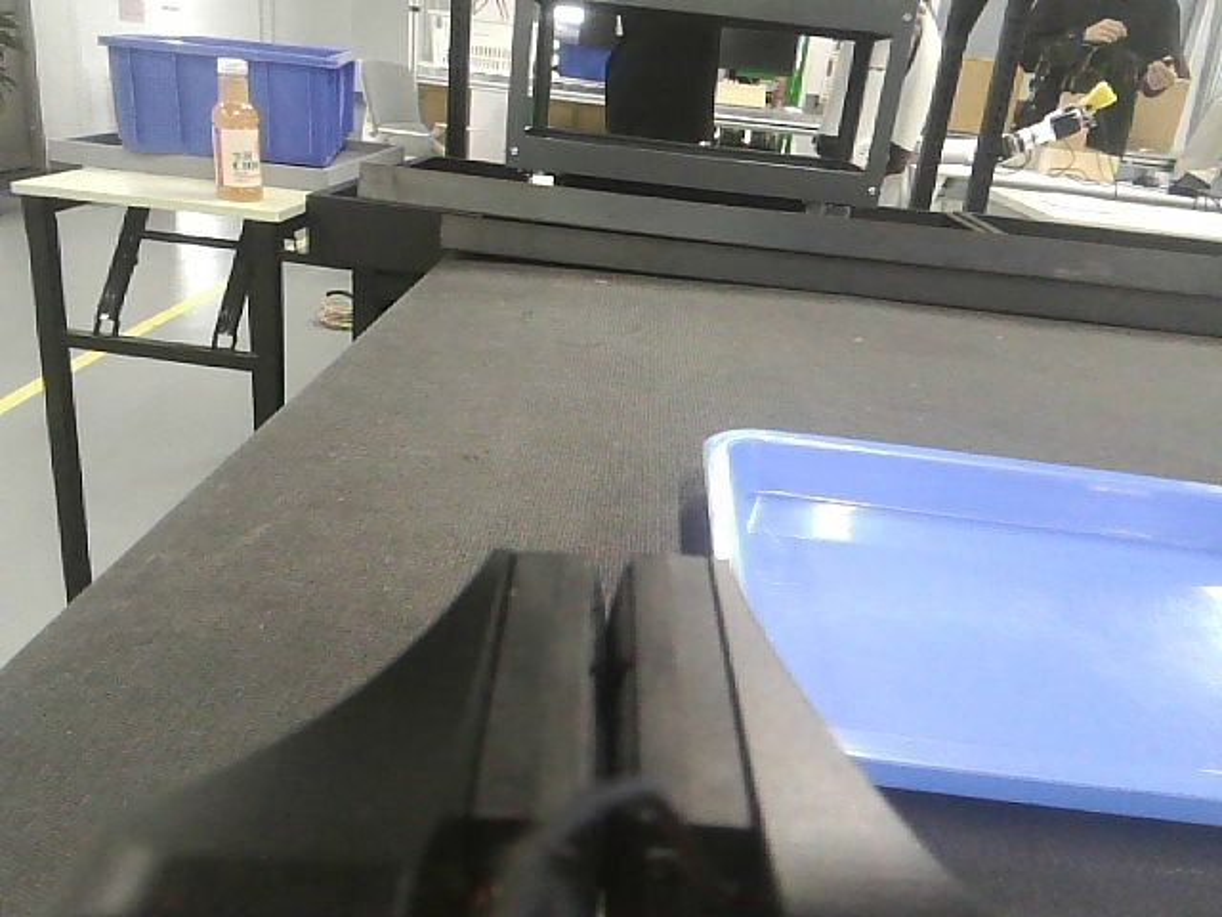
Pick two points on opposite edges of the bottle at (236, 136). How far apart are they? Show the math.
Real size ~ 19.7 cm
Endpoints: (232, 57), (240, 200)
Size in the image = sqrt((240 - 232)**2 + (200 - 57)**2) = 143 px
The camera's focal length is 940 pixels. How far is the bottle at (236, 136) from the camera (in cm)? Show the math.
Distance from the camera = focal length * real size / size in the image = 940 * 19.7 / 143 = 129.5 cm
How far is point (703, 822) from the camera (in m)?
0.07
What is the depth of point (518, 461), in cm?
54.6
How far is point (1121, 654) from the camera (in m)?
0.41
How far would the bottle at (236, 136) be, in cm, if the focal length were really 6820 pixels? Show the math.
Distance from the camera = focal length * real size / size in the image = 6820 * 19.7 / 143 = 939.5 cm
